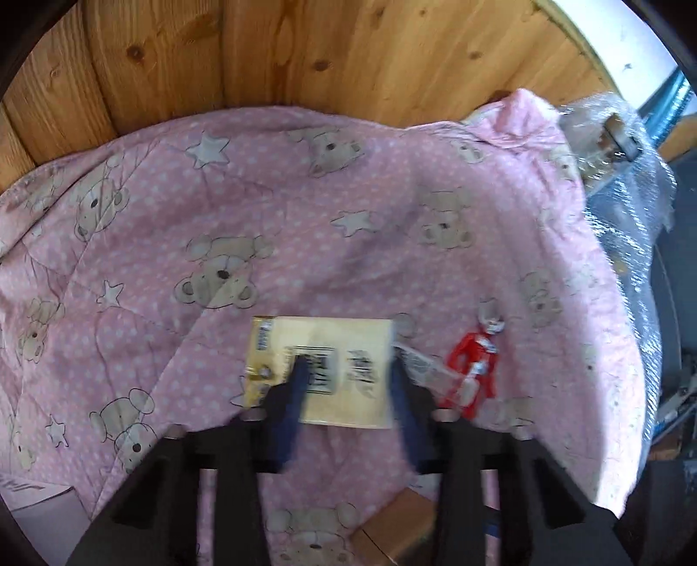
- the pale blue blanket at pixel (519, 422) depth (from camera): Not in this picture
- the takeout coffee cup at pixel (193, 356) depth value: Not found
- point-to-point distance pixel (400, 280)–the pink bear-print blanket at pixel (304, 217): 3.1 in
